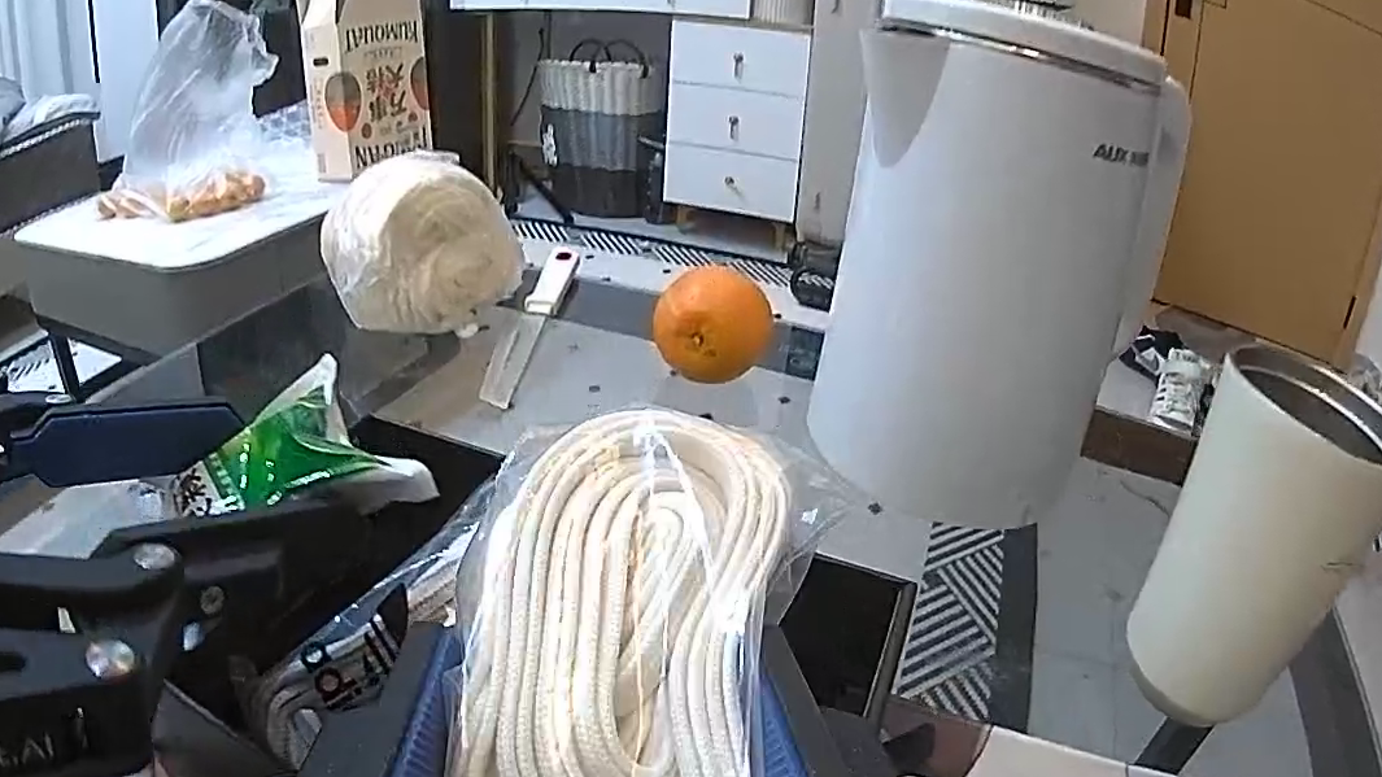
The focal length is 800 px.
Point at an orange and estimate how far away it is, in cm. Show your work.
Location: (713, 323)
Opposite edges: (659, 298), (764, 351)
Size in the image = √((764 − 659)² + (351 − 298)²) = 118 px
True size ≈ 6.2 cm
Distance = focal length × true size ÷ size in the image = 800 × 6.2 ÷ 118 = 42.0 cm
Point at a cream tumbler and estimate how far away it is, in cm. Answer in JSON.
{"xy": [1210, 616], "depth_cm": 21.2}
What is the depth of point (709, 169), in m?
1.89
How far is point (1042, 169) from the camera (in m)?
0.25
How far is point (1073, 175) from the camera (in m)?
0.25
